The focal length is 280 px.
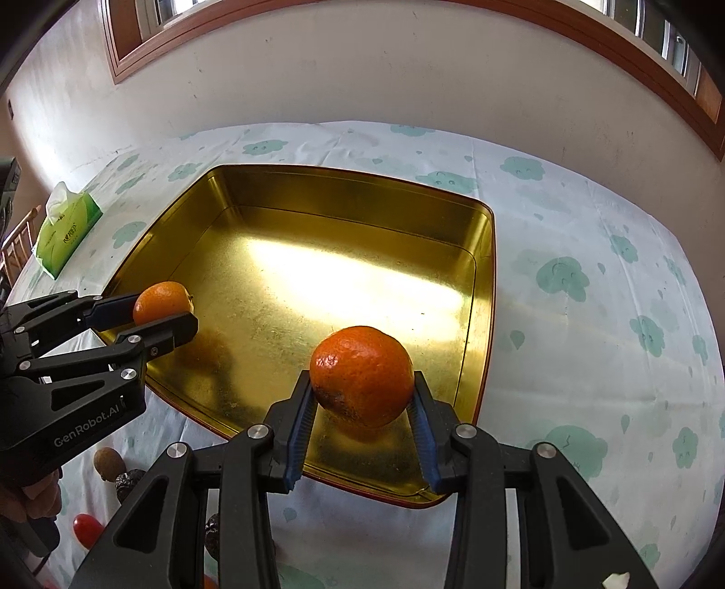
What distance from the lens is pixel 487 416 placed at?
0.458 ft

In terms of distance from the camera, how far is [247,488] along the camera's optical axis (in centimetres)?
5.3

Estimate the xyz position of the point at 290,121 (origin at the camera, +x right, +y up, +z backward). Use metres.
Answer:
(-0.146, 0.380, -0.465)

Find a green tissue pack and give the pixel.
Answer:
[65, 233]

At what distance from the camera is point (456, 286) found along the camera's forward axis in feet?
0.613

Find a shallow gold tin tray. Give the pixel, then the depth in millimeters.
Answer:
(344, 190), 188 millimeters

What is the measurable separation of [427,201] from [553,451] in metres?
0.162

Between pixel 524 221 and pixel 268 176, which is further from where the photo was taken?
pixel 524 221

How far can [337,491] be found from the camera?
121 millimetres

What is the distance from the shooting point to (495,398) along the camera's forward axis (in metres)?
0.145

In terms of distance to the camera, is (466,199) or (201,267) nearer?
(466,199)

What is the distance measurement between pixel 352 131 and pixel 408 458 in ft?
1.212

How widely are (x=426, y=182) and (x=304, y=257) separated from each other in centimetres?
15.0

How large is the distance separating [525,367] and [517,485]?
0.110 metres

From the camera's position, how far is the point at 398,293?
0.185m

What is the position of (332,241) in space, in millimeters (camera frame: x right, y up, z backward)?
(-23, 51, -211)

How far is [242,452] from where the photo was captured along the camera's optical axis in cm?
6.6

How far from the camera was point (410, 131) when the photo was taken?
0.314m

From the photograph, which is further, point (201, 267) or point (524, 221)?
point (524, 221)
